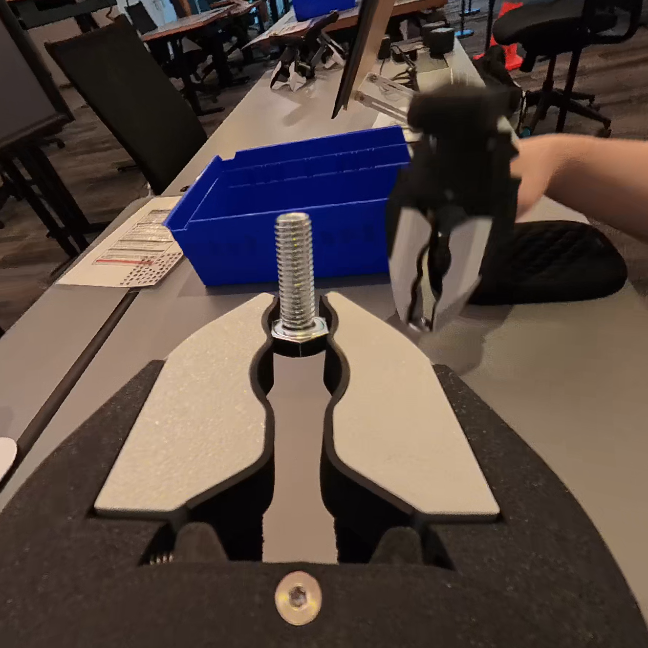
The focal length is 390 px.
By my estimate, the grey table at <545, 411> is 321 mm from the camera.
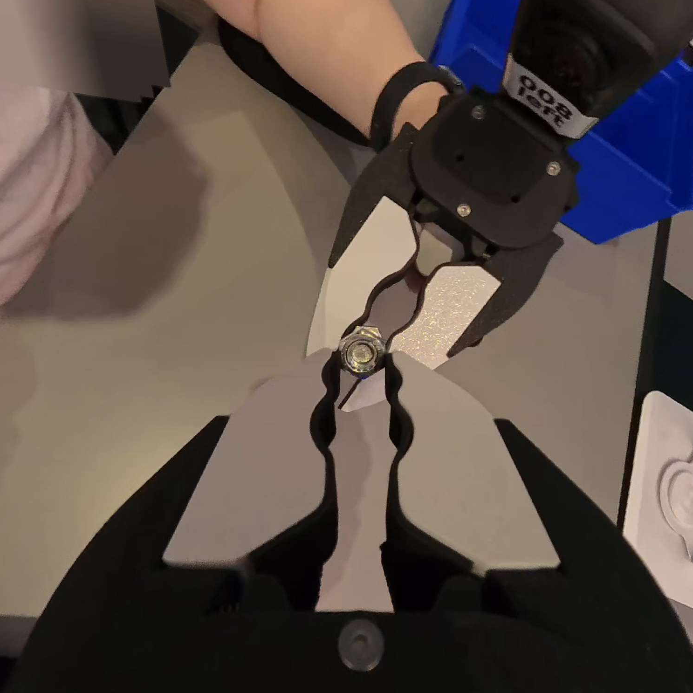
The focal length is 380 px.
By my estimate, the white plate at <672, 507> is 395 mm from the camera.
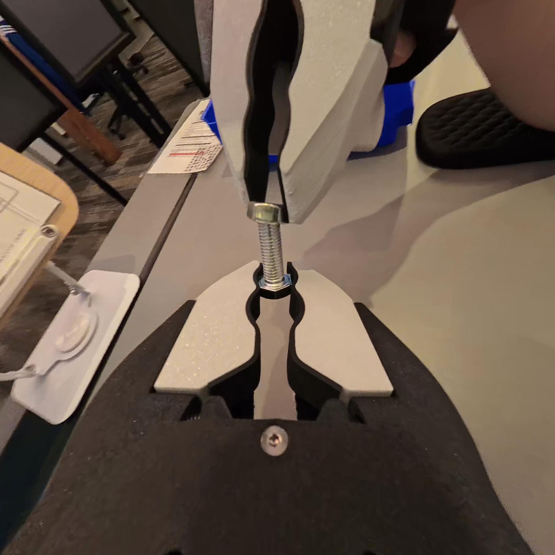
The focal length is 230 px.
By my estimate, the grey table at <435, 285> is 234 mm from the camera.
